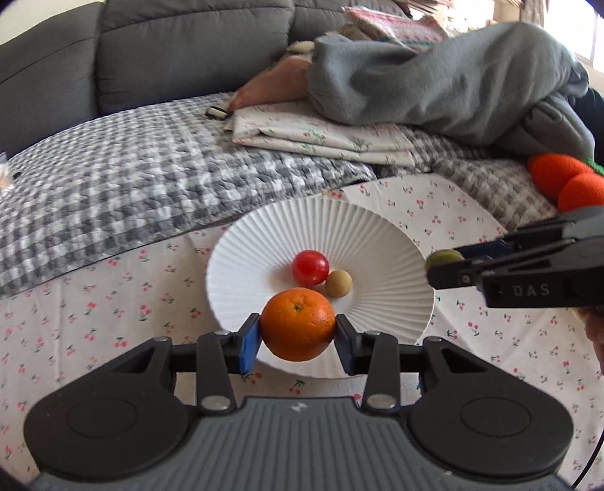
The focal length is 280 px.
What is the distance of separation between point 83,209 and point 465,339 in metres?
0.48

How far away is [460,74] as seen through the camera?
0.41 metres

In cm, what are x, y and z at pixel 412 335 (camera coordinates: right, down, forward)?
(9.6, 6.9, 21.5)

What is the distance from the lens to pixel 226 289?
0.809 ft

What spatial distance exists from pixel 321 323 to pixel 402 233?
20.8cm

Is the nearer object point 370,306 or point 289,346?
point 289,346

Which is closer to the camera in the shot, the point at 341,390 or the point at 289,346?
the point at 289,346

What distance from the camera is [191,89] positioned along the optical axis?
0.63 meters

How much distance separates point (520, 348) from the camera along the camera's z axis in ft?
0.77

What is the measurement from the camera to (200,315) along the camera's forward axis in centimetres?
26.1

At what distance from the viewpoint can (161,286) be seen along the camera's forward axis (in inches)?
11.01

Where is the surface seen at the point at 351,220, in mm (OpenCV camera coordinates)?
(62, -39, 324)

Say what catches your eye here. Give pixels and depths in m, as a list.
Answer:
- white plate [378,234]: 0.311 m

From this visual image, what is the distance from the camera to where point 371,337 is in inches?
4.02

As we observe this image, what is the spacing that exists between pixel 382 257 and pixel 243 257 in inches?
5.84

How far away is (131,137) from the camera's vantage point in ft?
1.42

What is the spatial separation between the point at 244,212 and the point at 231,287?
0.441 feet
